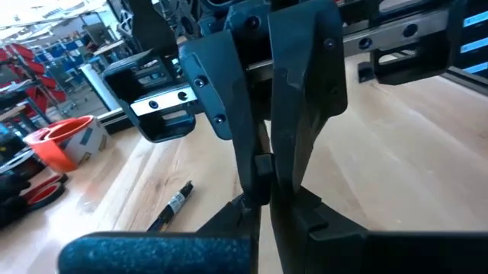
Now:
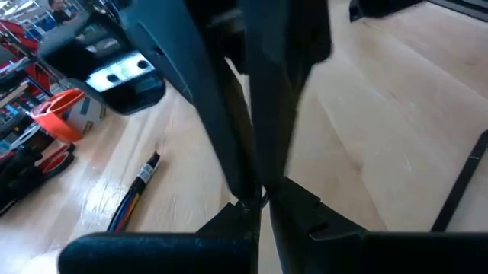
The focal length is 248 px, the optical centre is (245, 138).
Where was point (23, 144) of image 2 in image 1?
[12, 170]
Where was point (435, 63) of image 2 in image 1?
[447, 132]
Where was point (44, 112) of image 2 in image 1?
[42, 139]
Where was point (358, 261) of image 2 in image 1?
on the gripper
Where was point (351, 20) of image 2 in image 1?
[360, 82]
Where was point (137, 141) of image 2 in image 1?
[137, 179]
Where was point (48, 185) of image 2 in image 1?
[29, 219]
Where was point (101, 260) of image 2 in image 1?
on the gripper
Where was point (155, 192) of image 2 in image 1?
hidden
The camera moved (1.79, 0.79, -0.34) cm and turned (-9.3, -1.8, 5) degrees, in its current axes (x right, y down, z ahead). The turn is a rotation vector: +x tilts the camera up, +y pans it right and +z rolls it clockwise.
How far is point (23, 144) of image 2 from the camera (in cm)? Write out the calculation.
Match in image 1: (12, 170)
Lens distortion: small
With the camera's turn undone = (12, 170) rotated by (9.3, 1.8, -5) degrees = (31, 148)
Shift in x = 31 − 23 = 8 px, too small to triangulate
Depth ≈ 45.5 cm
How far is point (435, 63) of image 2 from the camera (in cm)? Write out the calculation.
Match in image 1: (447, 132)
Lens distortion: small
With the camera's turn undone = (447, 132) rotated by (9.3, 1.8, -5) degrees = (462, 71)
Shift in x = 462 − 435 = 27 px
Pixels from centre = 462 − 245 = 217 px
Depth = (focal length × move right − pixels from centre × move ahead) / shift = (248 × 1.79 − 217 × (-0.34)) / 27 = (443.92 − (-73.78)) / 27 = 517.7 / 27 = 19.2 cm
